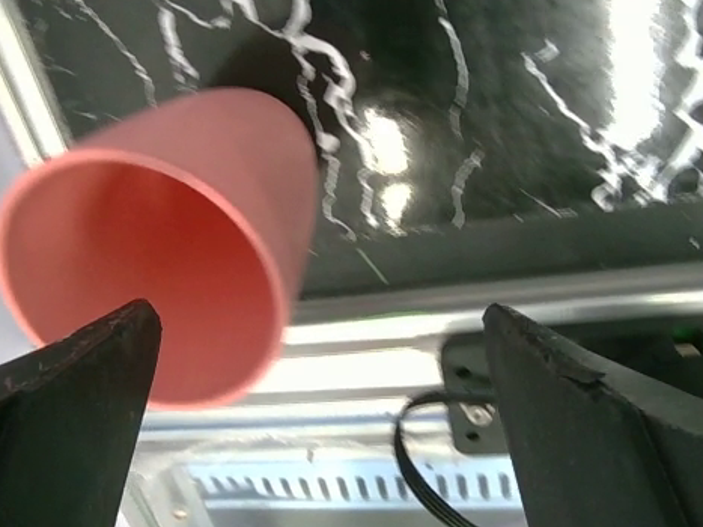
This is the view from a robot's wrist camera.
- the pink cup @ <179, 208> left or right of hand: Left.
- the pink cup @ <179, 208> forward separation from the fingertips along the approach axis: 6.9 cm.
